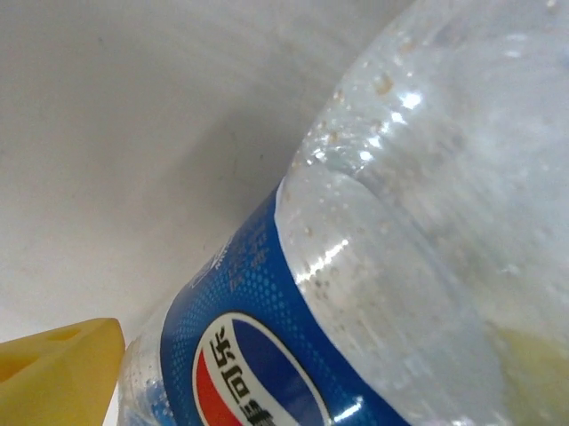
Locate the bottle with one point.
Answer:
(400, 222)

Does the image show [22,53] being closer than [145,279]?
Yes

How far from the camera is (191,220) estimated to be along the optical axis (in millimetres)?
104

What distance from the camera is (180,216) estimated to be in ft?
0.341

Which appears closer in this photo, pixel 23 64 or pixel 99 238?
pixel 23 64

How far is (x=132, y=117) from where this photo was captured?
0.093 m

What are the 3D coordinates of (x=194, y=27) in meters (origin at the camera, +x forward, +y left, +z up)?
(0.080, 0.020, 0.043)

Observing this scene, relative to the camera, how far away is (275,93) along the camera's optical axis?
8.3 centimetres

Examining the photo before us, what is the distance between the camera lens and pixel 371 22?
73 millimetres

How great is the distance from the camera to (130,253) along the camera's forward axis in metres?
0.115

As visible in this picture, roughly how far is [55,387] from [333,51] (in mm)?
91

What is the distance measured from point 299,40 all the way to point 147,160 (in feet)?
0.171

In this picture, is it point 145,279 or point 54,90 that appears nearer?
point 54,90

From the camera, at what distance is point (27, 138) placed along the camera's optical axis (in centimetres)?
10.2

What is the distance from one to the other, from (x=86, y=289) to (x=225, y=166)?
0.077 m

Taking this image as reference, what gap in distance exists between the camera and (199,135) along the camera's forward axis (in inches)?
3.60

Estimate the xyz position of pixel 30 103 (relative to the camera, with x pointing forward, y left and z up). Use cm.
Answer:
(9.6, 7.0, 3.1)

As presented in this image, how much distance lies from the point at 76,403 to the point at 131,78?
0.252 feet
